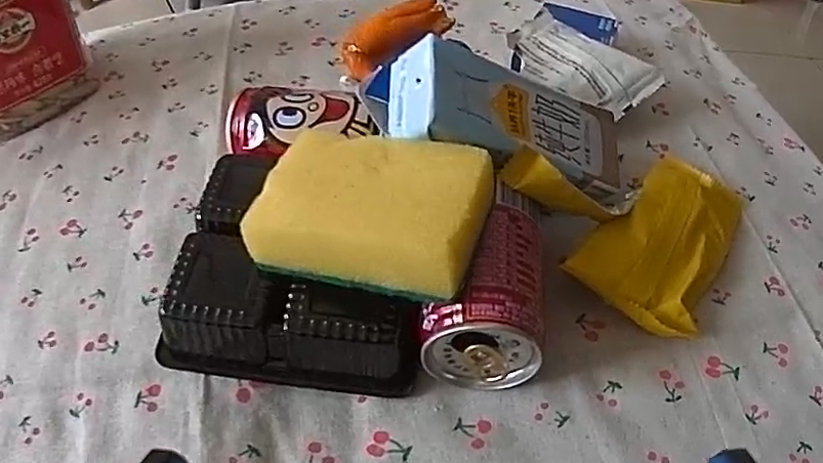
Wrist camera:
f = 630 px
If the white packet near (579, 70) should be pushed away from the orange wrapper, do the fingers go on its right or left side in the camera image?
Left
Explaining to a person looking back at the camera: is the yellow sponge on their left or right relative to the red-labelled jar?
Left
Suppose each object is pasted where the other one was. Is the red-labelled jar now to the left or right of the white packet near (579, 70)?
Right
